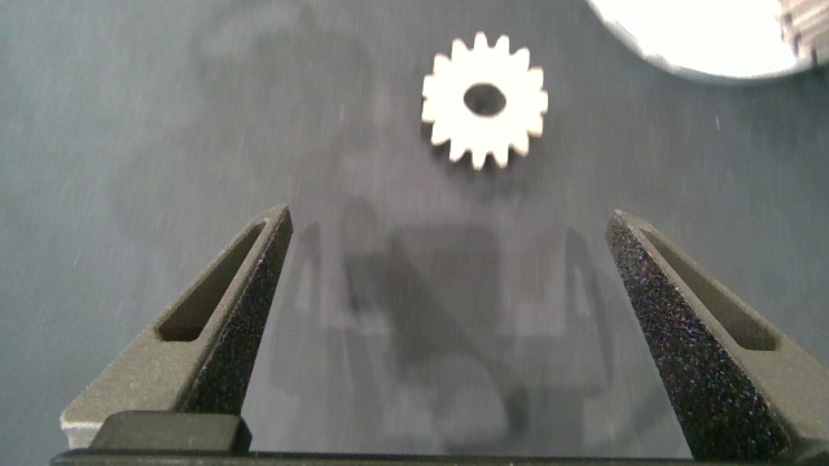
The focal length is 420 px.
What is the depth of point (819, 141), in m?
0.171
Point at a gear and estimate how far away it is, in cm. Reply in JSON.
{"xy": [485, 104], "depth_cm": 14.6}
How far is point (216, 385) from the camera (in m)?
0.077
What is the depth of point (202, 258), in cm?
15.9
